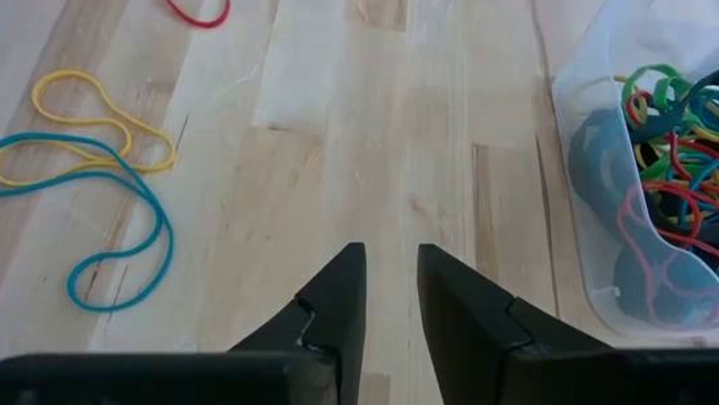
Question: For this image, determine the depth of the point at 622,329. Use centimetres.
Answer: 22.5 centimetres

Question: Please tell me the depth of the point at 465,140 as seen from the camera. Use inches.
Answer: 10.2 inches

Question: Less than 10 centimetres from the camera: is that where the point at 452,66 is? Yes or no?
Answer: no

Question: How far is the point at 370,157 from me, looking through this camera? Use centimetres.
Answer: 24.4 centimetres

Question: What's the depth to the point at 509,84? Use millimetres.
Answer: 284 millimetres

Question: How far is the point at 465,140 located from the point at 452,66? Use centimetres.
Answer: 5.7 centimetres

